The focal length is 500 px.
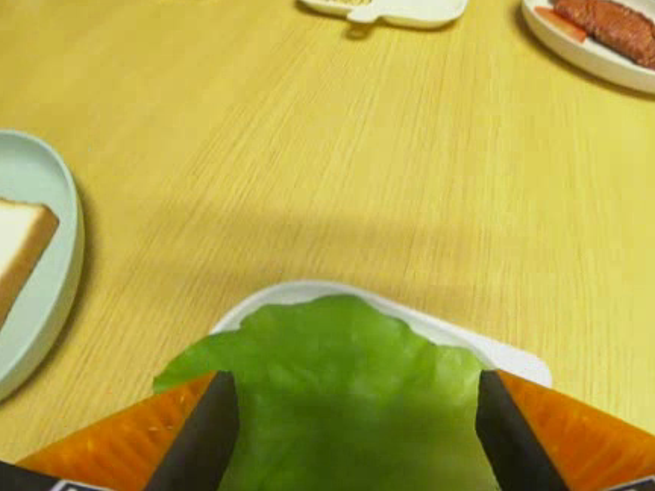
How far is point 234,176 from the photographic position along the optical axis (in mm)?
293

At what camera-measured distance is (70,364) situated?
22.0 centimetres

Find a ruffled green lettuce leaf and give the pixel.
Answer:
[347, 422]

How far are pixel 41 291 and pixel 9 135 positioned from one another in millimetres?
120

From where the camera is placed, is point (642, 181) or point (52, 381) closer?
point (52, 381)

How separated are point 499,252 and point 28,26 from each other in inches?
21.16

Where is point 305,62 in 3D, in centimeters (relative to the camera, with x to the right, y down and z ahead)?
(-1.9, -16.1, 36.0)

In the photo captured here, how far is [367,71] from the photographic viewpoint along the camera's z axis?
0.351 meters

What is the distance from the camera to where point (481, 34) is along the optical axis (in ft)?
1.247

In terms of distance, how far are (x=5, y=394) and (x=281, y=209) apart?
0.188 metres

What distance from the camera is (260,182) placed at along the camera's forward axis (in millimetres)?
289

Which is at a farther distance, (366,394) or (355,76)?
(355,76)

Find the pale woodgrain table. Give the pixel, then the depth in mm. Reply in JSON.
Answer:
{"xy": [355, 134], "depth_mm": 310}

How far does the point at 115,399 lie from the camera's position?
0.690 feet

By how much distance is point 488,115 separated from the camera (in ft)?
1.034

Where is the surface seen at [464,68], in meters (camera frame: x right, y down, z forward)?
(0.105, -0.154, 0.348)

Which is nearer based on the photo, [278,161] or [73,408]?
[73,408]

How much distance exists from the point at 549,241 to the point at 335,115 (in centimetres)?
16.7

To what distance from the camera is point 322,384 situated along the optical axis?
6.49 inches
